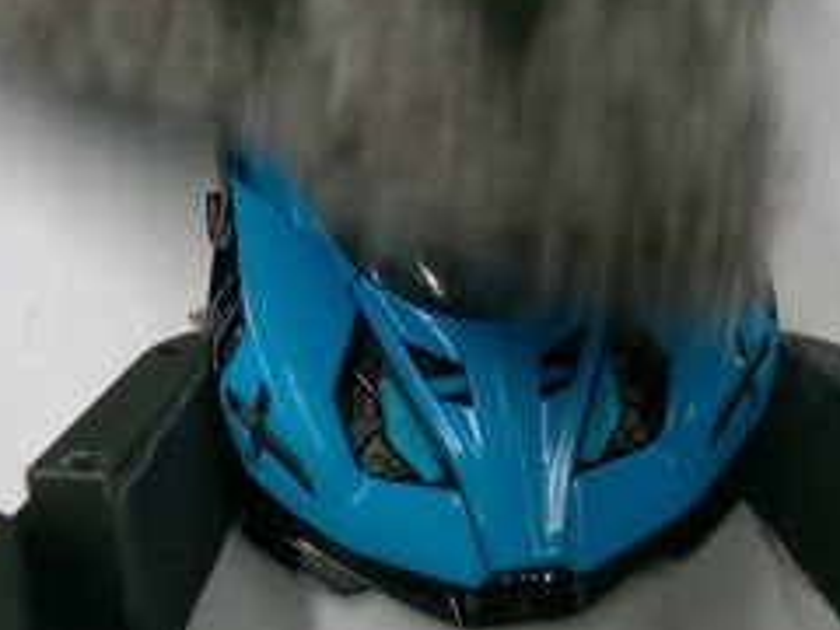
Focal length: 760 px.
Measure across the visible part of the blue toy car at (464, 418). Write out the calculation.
True span ≈ 5.2 cm
Edges: (211, 347), (713, 488)
Span in pixels = √((713 − 211)² + (488 − 347)²) = 521 px
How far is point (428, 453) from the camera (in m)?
0.069
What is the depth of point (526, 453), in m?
0.069
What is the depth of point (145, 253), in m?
0.119
